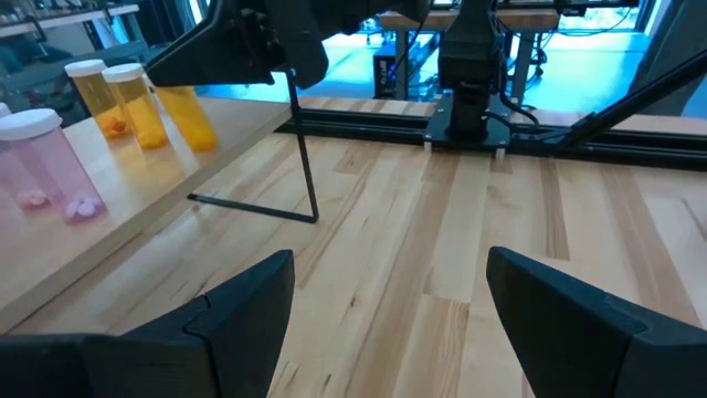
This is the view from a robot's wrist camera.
The straight-line distance between the gripper tips and the white cap at pixel (30, 123) is 198 mm.
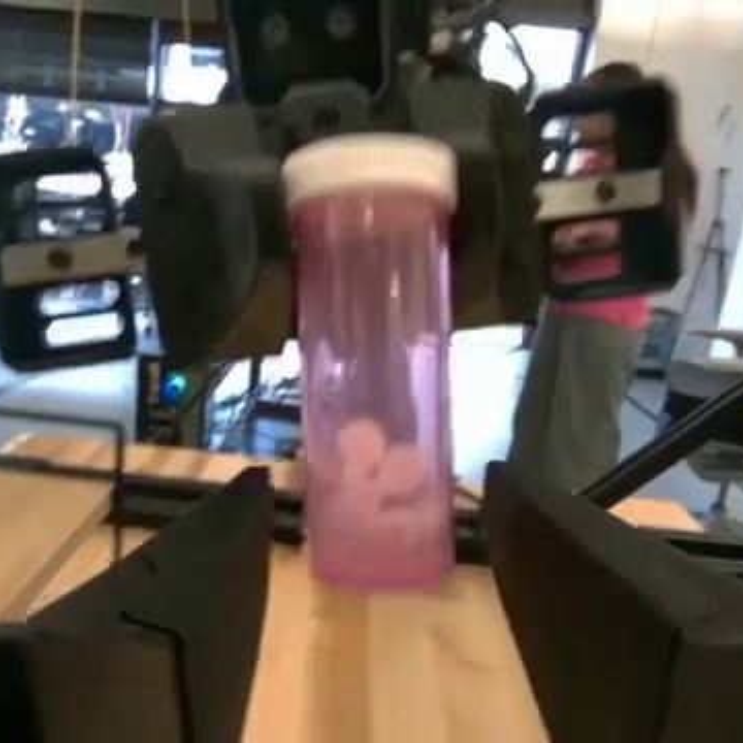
The straight-line distance between the gripper tips and the pink medicine bottle at pixel (370, 182) is 49 mm.
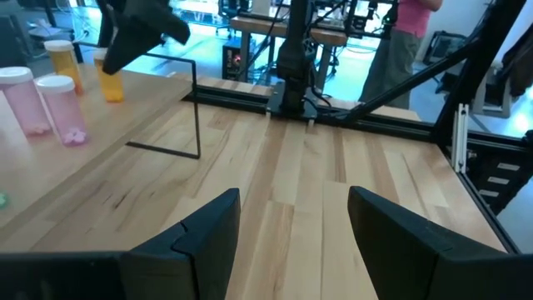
The straight-line distance between the gripper tips and the pink medicine bottle at pixel (56, 86) is 237 mm.
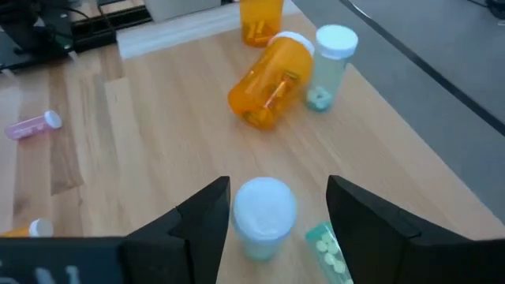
The straight-line distance between the gripper tips and the orange bottle at pixel (272, 85) is 96 mm.
